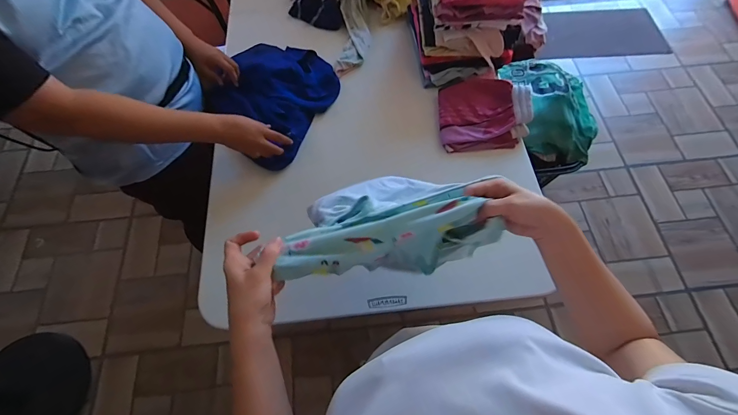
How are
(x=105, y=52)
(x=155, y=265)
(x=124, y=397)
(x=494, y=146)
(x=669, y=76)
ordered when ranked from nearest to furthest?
(x=105, y=52)
(x=494, y=146)
(x=124, y=397)
(x=155, y=265)
(x=669, y=76)

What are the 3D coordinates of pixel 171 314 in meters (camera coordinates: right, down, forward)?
(-0.790, 0.427, 1.270)

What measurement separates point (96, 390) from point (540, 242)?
1588 mm

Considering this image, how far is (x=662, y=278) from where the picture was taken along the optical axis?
1.374 m

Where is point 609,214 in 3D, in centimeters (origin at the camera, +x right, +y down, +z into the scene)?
(111.8, 3.3, 148.0)

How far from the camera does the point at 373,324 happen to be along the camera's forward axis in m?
1.297

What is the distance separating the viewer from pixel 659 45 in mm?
2054

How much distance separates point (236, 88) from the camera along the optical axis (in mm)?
814

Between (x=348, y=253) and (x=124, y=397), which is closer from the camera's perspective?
(x=348, y=253)

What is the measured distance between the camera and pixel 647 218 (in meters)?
1.492

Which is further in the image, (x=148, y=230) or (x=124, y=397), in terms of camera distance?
(x=148, y=230)

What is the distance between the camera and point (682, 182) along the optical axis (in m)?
1.552

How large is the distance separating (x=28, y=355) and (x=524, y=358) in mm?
1798

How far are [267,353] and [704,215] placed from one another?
2.046 m

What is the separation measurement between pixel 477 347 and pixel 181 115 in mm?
609

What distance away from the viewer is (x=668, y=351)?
0.342m

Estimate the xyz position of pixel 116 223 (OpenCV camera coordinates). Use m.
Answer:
(-1.192, 0.075, 1.504)

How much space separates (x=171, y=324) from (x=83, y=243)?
658mm

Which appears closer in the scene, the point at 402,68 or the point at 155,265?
the point at 402,68

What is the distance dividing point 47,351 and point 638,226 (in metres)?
2.566

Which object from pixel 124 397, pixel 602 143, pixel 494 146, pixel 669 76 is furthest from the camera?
pixel 669 76

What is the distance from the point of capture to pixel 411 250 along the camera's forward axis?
39.6cm

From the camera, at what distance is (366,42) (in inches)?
35.58
